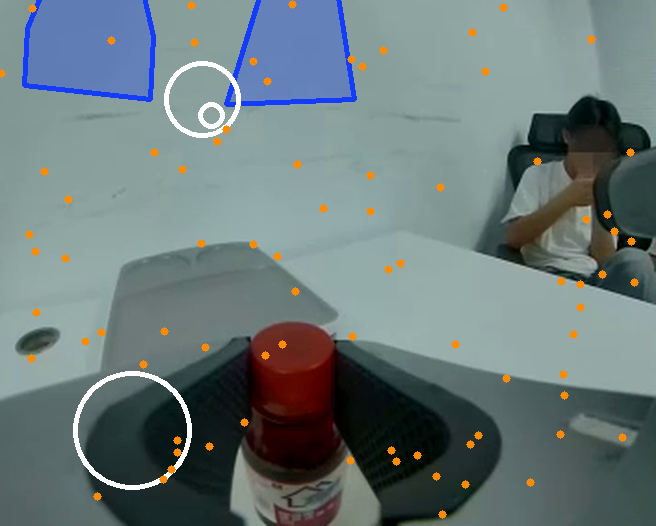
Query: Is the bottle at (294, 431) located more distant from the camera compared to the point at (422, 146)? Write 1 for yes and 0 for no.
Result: 0
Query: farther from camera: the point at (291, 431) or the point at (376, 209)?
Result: point at (376, 209)
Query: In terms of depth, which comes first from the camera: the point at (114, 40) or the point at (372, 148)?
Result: point at (114, 40)
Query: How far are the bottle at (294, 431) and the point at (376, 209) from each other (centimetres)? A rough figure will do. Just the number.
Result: 65
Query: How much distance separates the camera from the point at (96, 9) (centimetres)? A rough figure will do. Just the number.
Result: 24
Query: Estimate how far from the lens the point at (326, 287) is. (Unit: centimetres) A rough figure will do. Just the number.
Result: 48
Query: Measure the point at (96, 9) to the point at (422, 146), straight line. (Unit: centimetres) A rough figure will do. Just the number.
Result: 82
